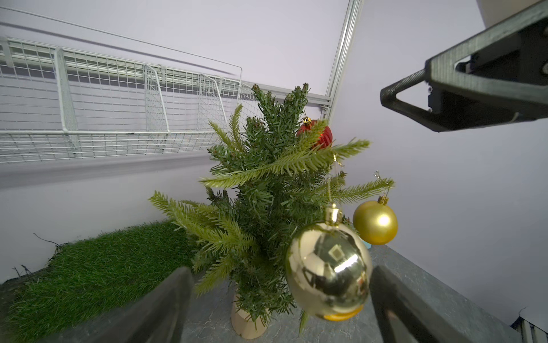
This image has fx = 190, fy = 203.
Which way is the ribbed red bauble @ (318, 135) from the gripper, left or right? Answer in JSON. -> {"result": "right"}
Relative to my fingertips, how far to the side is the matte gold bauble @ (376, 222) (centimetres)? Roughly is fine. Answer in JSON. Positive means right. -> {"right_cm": 14}
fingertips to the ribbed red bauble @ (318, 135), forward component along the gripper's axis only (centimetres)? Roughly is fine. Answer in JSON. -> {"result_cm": 12}
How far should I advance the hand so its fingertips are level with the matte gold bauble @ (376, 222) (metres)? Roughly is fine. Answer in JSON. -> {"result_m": 0.14}
